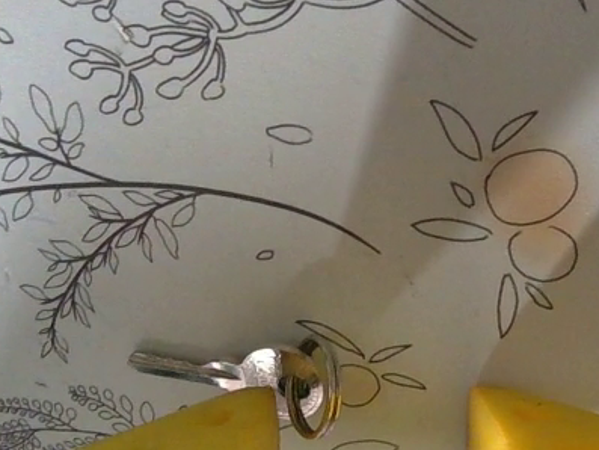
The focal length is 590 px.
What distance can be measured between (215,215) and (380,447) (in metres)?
0.047

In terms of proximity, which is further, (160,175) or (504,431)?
(160,175)

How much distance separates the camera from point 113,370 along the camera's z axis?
0.109m

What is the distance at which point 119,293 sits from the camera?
0.339ft

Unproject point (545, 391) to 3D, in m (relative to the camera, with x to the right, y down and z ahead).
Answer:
(0.038, 0.026, 0.088)

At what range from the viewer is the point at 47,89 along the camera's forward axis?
0.096 meters

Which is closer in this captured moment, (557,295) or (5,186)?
(557,295)

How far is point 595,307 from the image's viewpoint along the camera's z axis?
0.082m

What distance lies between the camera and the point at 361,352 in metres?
0.095

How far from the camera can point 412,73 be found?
80mm

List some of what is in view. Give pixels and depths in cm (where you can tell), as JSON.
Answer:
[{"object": "silver key", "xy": [202, 367], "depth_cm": 10.3}, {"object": "ring", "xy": [308, 387]}]

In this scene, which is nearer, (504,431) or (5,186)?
(504,431)

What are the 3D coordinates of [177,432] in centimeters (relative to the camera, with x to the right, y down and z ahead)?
(-1.5, 2.6, 7.9)

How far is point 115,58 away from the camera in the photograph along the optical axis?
3.58 inches

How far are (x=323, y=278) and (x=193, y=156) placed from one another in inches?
1.08

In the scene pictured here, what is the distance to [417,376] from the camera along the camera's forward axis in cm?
9.3

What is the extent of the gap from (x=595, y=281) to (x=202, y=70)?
0.065 meters
